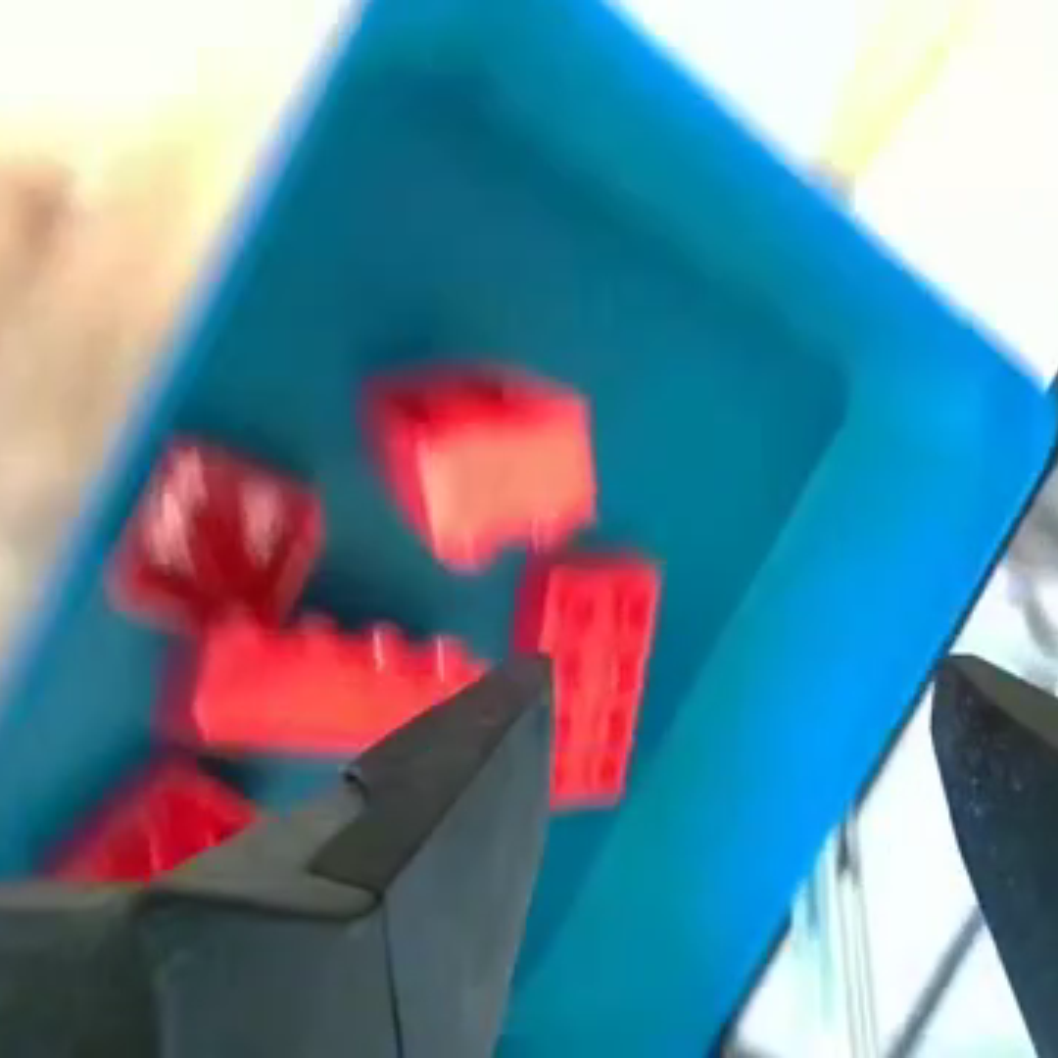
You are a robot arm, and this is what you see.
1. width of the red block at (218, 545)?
1.4 in
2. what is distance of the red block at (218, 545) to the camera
7.8 in
